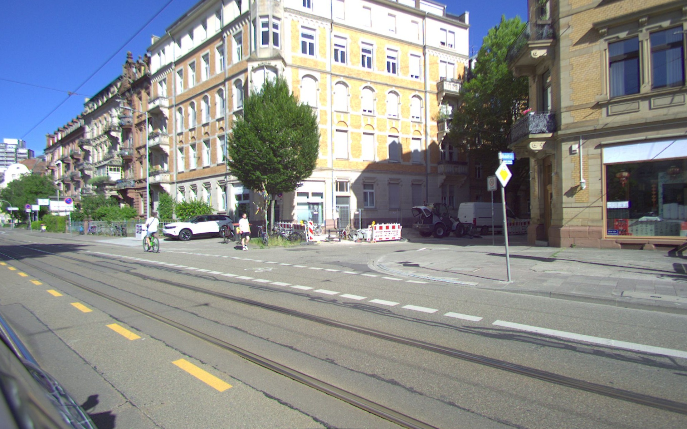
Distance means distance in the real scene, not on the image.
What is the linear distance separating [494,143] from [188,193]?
2823cm

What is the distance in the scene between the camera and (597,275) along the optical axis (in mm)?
8175

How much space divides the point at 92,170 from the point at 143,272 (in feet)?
177

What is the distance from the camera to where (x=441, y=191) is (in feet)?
111

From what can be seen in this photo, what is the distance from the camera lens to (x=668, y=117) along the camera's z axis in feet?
38.6

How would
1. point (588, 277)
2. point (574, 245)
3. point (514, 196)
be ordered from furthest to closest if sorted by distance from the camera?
1. point (514, 196)
2. point (574, 245)
3. point (588, 277)

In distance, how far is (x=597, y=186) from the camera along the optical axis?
1310 cm

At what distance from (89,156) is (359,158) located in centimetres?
4720

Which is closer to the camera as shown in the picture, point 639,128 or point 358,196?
point 639,128

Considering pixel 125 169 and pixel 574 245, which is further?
pixel 125 169

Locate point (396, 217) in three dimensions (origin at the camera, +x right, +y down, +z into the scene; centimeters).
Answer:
(512, 39, 3134)

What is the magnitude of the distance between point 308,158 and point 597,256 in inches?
561

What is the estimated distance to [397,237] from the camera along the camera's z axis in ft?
74.7

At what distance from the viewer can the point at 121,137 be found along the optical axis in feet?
149

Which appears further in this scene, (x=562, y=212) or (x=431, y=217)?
(x=431, y=217)

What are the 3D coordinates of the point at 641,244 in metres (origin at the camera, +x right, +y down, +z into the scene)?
(10.39, 1.03, 12.25)

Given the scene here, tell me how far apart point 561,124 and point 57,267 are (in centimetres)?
1835

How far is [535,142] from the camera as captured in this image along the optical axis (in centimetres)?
1438

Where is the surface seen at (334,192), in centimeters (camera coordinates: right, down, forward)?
(-32, -161, 2864)

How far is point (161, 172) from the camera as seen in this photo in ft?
118

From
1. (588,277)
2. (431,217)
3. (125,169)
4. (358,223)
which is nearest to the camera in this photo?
(588,277)

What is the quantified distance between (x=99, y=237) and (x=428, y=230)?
26772 millimetres

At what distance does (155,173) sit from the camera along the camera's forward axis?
36.1 metres
